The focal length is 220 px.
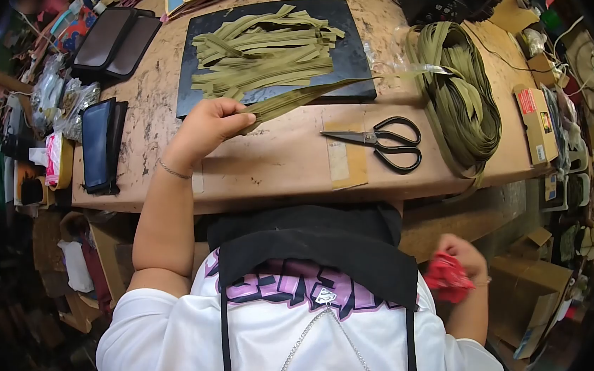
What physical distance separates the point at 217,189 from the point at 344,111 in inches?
11.45

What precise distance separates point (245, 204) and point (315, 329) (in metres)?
0.28

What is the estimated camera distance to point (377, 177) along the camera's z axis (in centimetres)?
39.8

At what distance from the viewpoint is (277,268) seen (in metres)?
0.23

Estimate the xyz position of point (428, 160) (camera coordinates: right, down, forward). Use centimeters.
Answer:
(28.1, -5.2, 40.0)

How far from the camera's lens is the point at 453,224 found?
0.63 metres

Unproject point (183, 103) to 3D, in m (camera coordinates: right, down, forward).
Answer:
(-0.231, -0.167, 0.378)

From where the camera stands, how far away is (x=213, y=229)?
48.0 centimetres

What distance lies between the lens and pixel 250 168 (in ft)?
1.31

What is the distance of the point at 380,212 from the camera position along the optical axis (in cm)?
46.4

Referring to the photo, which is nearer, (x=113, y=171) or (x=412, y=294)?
(x=412, y=294)

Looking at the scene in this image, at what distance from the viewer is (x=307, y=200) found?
1.372ft

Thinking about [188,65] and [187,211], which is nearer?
[187,211]

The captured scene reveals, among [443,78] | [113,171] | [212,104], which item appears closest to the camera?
[212,104]

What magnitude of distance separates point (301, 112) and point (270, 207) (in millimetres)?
193

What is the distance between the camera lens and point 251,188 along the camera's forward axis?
39.9cm

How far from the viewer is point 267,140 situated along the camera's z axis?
0.40 meters

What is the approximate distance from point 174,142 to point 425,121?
1.566 feet

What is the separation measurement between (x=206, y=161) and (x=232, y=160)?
0.06m

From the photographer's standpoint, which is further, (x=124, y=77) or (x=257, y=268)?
(x=124, y=77)

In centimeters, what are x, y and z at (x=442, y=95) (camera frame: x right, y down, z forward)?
(30.0, -18.3, 34.5)

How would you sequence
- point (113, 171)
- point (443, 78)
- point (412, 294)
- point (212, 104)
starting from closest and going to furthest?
point (412, 294)
point (212, 104)
point (443, 78)
point (113, 171)

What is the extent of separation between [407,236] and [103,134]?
2.962 feet
